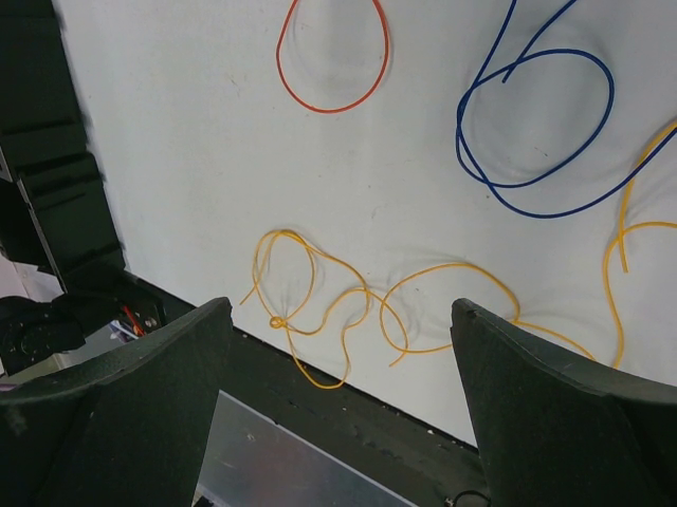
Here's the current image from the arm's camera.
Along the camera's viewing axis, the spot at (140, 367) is 8 centimeters out.
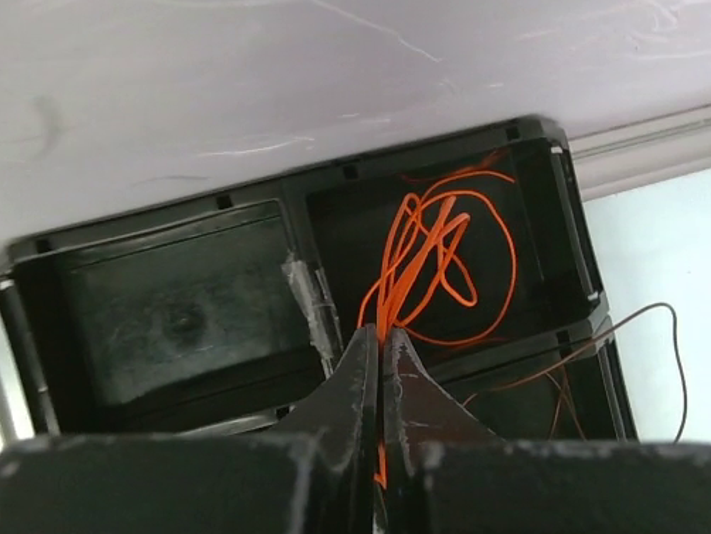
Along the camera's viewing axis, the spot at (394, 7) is 13 centimeters out.
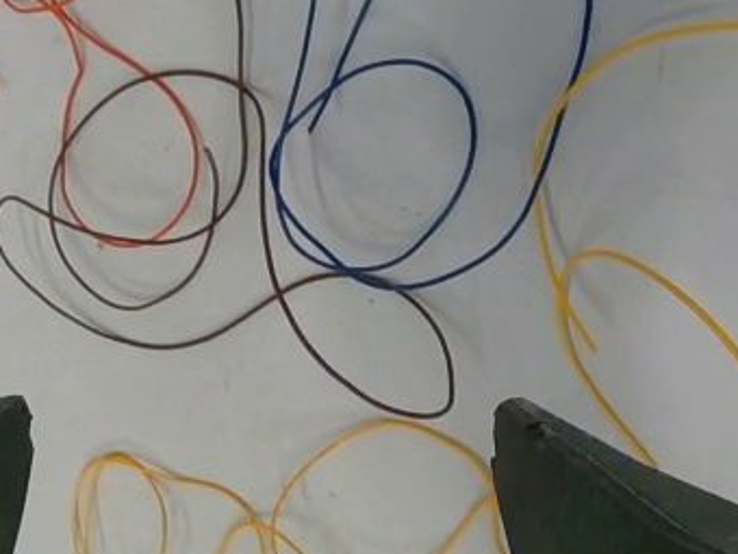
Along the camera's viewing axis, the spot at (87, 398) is 39 centimeters out.
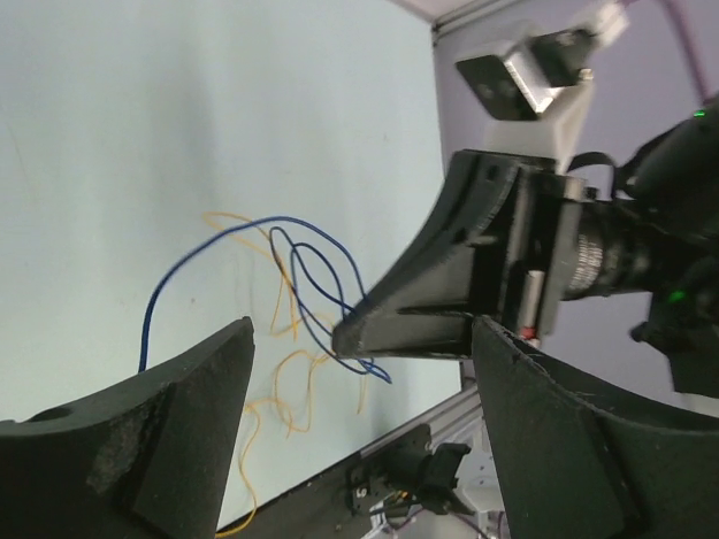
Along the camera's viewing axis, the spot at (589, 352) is 79 centimeters out.
